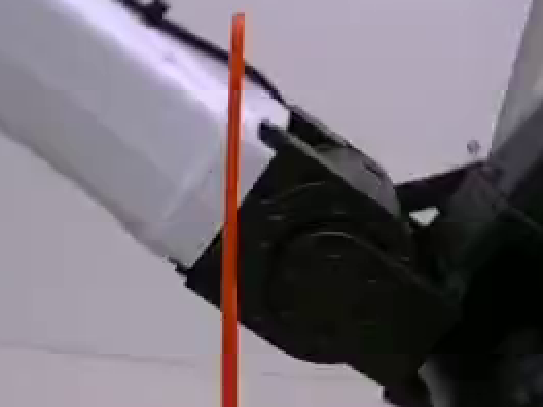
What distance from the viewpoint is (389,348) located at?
0.25m

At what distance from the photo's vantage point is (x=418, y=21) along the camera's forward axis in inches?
32.65

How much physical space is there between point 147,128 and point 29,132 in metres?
0.04

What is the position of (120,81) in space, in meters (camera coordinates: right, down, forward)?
(-0.045, -0.037, 0.238)

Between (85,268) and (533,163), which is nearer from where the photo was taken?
(533,163)

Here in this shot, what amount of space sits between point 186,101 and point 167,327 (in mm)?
666

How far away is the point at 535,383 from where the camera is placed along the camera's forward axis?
23.4cm

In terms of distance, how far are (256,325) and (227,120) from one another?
0.209 ft

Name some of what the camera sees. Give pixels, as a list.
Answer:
- thin strap (233, 241)

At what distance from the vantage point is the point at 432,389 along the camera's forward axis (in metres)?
0.27

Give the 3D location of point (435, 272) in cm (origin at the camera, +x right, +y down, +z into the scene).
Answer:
(5.2, 2.2, 26.1)

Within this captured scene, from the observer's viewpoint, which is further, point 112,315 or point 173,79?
point 112,315

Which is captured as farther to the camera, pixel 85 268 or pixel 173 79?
pixel 85 268

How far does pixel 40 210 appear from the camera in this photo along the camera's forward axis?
0.81m

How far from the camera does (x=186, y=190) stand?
24.3 cm

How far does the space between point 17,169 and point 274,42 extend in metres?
0.29

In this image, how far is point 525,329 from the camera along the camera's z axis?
256mm

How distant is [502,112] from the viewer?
88.0 centimetres
